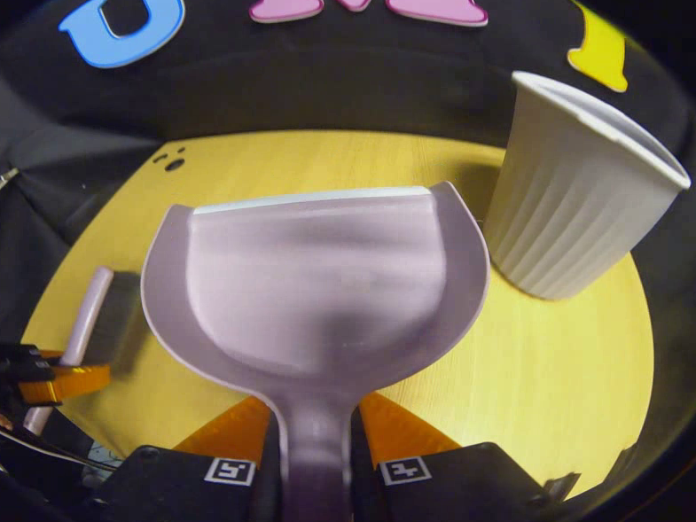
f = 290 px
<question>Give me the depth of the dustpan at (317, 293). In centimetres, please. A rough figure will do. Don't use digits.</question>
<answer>seventeen centimetres</answer>
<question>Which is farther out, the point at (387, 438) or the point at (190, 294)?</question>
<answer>the point at (190, 294)</answer>
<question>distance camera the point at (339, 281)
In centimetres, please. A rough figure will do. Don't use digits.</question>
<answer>eighteen centimetres</answer>
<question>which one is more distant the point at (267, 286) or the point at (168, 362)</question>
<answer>the point at (168, 362)</answer>
